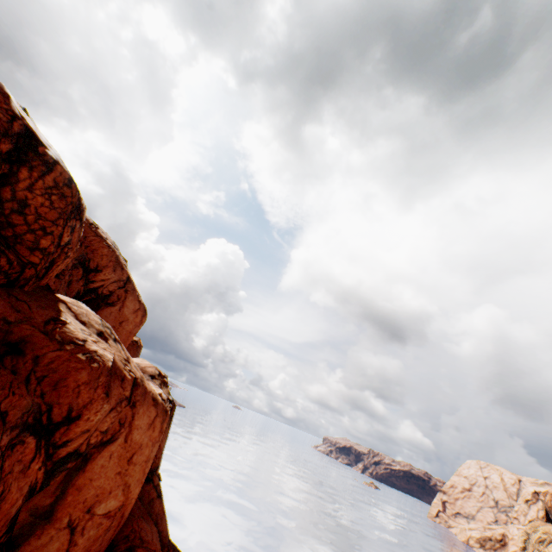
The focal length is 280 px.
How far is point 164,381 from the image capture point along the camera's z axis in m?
33.7

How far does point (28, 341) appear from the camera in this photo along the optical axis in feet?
36.8

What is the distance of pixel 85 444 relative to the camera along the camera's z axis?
13180 mm

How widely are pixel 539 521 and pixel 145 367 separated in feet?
392

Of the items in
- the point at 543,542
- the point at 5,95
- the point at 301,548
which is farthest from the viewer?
the point at 543,542

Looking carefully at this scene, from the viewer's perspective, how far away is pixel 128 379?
1586 centimetres

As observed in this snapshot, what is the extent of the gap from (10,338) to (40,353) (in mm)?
1161

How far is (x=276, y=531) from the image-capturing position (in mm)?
43688

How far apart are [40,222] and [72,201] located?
188cm

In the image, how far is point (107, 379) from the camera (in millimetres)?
13508

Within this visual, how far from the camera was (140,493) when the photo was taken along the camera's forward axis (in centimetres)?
2459

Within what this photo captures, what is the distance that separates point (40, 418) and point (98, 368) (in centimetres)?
262

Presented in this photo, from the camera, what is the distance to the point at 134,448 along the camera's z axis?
711 inches

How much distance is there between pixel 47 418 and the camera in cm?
1100

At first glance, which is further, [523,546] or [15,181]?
[523,546]

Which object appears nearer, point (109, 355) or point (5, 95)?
point (5, 95)

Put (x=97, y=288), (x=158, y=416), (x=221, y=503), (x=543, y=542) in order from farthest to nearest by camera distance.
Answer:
1. (x=543, y=542)
2. (x=221, y=503)
3. (x=97, y=288)
4. (x=158, y=416)

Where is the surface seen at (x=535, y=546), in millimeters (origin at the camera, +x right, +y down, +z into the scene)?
(67143, 70048, 71500)

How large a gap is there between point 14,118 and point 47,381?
1042cm

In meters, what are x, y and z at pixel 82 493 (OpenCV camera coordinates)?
(-10.25, 11.53, 14.62)

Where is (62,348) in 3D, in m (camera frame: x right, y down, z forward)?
(-9.19, 3.14, 11.88)

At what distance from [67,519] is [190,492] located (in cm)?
3981
